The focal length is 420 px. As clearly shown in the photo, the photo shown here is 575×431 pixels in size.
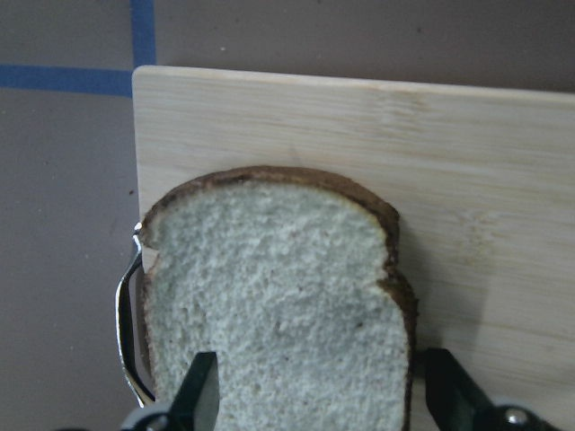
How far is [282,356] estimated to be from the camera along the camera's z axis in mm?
151

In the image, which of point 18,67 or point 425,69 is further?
point 18,67

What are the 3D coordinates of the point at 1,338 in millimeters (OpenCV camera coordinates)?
(-166, 71, 239)

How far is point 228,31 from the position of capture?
0.483 ft

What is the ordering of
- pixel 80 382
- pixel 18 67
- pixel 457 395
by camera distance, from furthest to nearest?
pixel 80 382 > pixel 18 67 > pixel 457 395

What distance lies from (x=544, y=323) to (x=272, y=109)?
0.369 ft

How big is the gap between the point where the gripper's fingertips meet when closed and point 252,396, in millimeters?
29

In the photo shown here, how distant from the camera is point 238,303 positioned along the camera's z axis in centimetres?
15.0

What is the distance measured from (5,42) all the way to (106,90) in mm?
53

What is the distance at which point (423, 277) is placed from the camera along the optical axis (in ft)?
0.462

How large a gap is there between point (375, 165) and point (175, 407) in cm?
9.3

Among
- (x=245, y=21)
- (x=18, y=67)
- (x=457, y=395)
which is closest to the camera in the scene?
(x=457, y=395)

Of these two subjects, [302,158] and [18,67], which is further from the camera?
[18,67]

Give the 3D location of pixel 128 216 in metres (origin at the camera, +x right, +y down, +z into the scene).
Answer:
(-0.071, 0.001, 0.185)

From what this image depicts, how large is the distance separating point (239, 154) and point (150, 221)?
0.130 feet

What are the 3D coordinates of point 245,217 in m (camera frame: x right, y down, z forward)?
(-0.015, 0.001, 0.139)

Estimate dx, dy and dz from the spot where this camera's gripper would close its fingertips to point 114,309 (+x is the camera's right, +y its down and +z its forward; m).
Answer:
(-0.097, -0.012, 0.045)

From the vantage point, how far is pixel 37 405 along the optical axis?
24.8 centimetres

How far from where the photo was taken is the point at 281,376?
0.155 meters

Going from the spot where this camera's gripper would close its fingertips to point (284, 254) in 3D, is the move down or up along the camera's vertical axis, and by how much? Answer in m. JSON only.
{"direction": "up", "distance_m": 0.045}

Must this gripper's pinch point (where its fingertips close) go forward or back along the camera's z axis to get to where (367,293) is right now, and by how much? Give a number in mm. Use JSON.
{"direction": "back", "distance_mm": 28}

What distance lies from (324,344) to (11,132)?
16.9cm

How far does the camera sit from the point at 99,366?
0.221 meters

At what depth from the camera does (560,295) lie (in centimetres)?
13.0

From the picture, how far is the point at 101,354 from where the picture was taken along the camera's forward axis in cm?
21.8

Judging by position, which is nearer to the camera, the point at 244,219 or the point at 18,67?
the point at 244,219

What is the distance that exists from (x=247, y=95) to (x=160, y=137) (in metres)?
0.038
